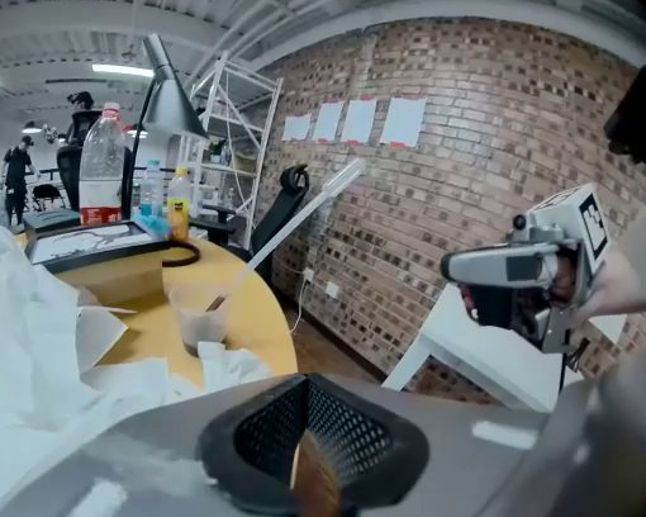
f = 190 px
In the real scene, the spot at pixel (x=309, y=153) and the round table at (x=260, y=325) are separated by 56.9 inches, point to point.
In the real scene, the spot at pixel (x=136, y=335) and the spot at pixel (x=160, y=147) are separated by 213.5 inches, point to point.
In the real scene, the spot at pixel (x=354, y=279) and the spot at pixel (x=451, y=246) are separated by 23.4 inches, point to point.
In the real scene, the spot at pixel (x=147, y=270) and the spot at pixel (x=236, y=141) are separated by 100.8 inches, point to point.
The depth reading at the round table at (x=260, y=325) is 10.7 inches.
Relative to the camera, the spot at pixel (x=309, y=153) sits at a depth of 54.9 inches.
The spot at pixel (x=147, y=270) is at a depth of 8.9 inches.
